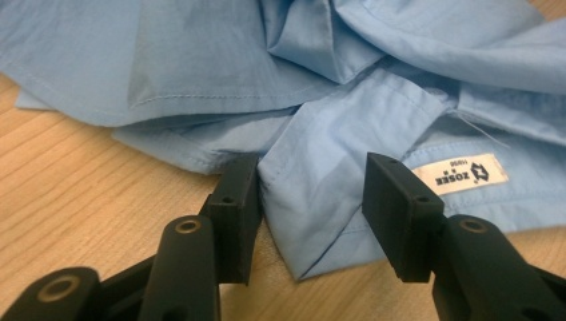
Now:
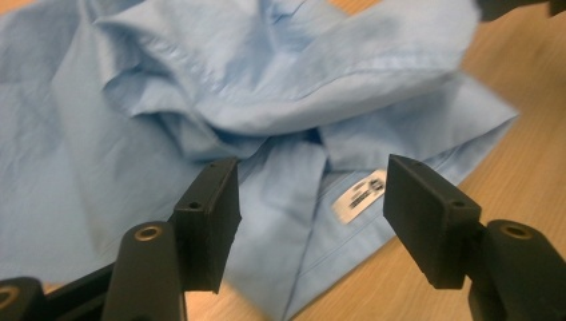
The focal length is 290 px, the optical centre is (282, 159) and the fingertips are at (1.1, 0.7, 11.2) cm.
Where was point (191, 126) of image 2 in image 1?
[313, 10]
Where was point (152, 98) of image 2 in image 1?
out of view
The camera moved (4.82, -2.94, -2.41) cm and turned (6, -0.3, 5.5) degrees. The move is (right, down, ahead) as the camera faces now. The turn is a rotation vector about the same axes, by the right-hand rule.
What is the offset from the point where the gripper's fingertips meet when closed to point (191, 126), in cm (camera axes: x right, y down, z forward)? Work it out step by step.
In image 1: (313, 10)
Lens distortion: small
With the camera's turn undone = (313, 10) rotated by (-6, 0.3, -5.5) degrees = (301, 44)
Disparity in x = 301 - 191 = 110 px
Pixels from centre = 301 - 282 = 19 px
Depth = (focal length × move right - pixels from centre × move ahead) / disparity = (290 × 4.82 - 19 × (-2.41)) / 110 = (1397.8 - (-45.79)) / 110 = 1443.59 / 110 = 13.1 cm
Right of the camera = (x - centre x) × depth / focal length = (191 - 282) × 13.1 / 290 = -4.1 cm
Down from the camera = (y - centre y) × depth / focal length = (126 - 159) × 13.1 / 290 = -1.5 cm
From the fingertips = (right, down, depth) - fingertips = (-4.1, -1.5, 13.1) - (1.1, 0.7, 11.2) = (-5.2, -2.2, 1.9) cm
Between the fingers? no
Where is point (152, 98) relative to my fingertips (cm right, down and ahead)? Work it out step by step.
In image 1: out of view, so can't triangulate
Depth by eye ≈ 13.0 cm
Right of the camera = (x - centre x) × depth / focal length = (152 - 282) × 13.0 / 290 = -5.8 cm
Down from the camera = (y - centre y) × depth / focal length = (98 - 159) × 13.0 / 290 = -2.7 cm
From the fingertips = (right, down, depth) - fingertips = (-5.8, -2.7, 13.0) - (1.1, 0.7, 11.2) = (-6.9, -3.4, 1.8) cm
Between the fingers? no
